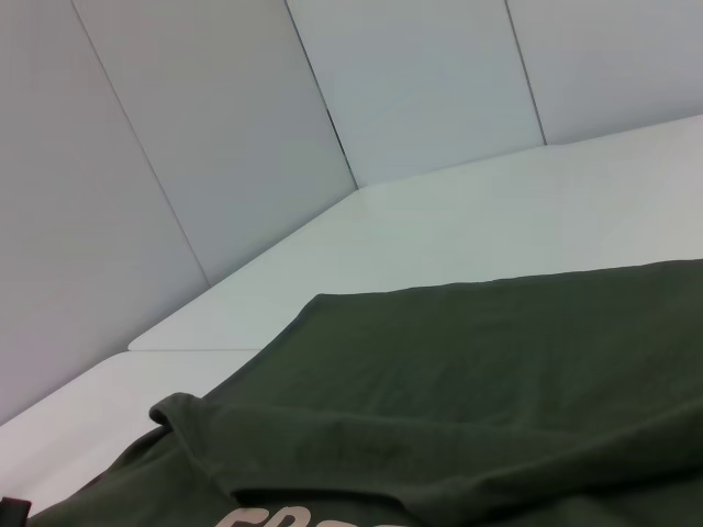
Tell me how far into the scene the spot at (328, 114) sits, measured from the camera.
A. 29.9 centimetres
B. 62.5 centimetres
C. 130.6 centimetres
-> C.
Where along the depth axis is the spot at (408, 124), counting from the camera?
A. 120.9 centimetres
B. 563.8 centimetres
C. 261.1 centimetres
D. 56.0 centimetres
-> A.
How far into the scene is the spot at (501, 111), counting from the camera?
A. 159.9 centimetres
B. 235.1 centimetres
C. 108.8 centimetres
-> C.
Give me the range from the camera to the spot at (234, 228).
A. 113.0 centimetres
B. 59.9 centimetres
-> A.
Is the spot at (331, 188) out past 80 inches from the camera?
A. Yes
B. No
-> B.
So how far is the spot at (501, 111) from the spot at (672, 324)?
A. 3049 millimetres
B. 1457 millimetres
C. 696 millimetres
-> C.
